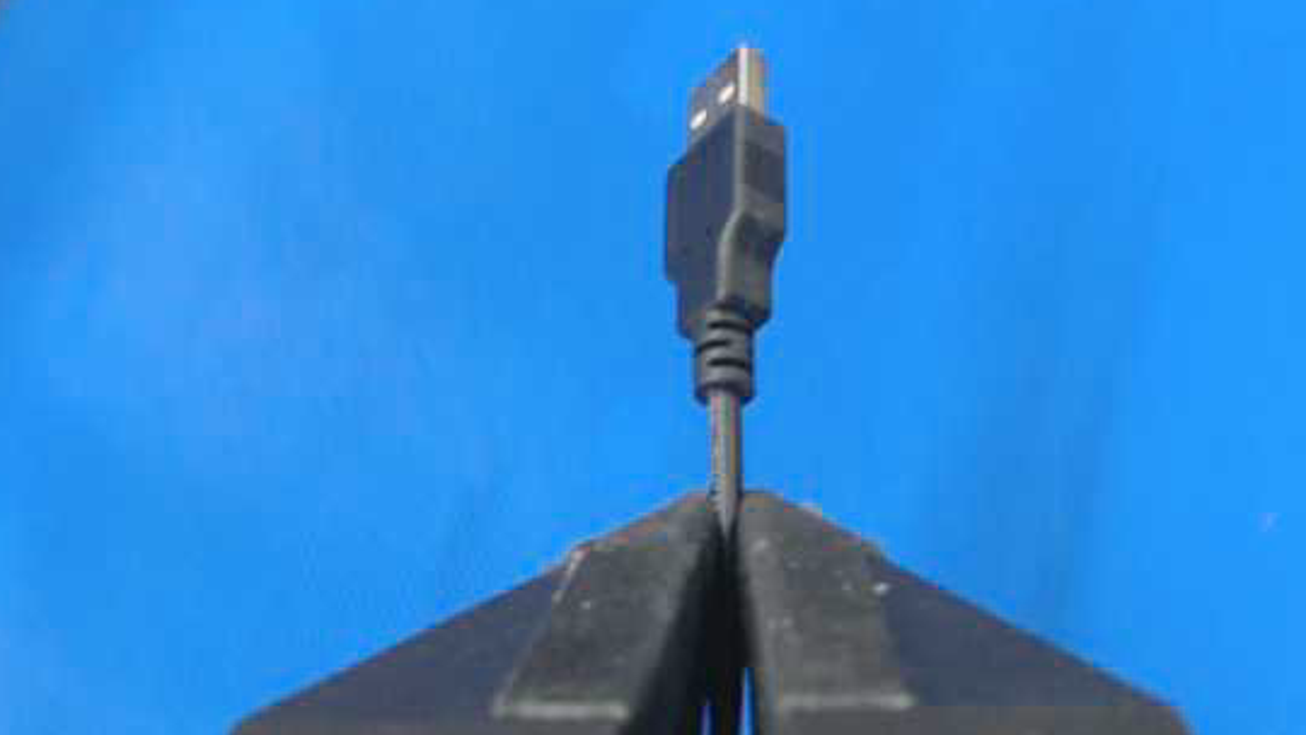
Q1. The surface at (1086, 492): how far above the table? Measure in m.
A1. 0.000 m

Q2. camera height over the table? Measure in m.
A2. 0.215 m

